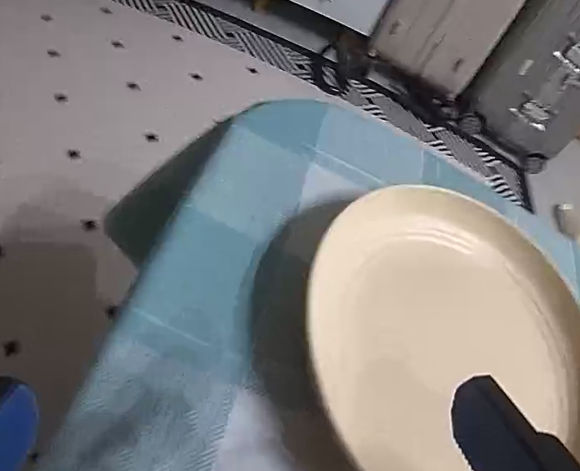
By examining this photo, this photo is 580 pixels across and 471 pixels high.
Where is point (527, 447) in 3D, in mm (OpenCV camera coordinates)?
(45, 39, 80)

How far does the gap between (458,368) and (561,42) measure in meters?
1.185

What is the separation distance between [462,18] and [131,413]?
1241mm

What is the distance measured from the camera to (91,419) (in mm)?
160

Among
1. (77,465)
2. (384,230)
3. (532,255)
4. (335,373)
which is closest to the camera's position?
(77,465)

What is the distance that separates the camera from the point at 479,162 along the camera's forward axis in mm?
1279

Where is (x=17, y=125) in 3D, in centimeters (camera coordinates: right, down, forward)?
(-46.7, -19.2, 75.8)

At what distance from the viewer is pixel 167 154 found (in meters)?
0.854

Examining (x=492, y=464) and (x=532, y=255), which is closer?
(x=492, y=464)

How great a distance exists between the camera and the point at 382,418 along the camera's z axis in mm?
202

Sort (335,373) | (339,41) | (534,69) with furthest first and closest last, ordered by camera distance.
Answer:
(339,41) > (534,69) > (335,373)

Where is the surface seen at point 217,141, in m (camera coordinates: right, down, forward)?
(-0.040, -0.053, 0.276)

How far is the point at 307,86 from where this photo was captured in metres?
1.158

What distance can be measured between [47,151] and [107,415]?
2.322ft

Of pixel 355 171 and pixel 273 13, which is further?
pixel 273 13

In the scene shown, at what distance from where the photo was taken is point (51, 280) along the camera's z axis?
2.071 feet

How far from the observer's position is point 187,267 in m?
0.214

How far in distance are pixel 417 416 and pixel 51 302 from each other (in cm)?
55.1

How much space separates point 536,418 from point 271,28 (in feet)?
4.053

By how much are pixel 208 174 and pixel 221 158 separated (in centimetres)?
1.5

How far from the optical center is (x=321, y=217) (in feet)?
0.869

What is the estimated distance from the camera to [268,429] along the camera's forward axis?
0.185 metres

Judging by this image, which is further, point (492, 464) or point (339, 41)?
point (339, 41)
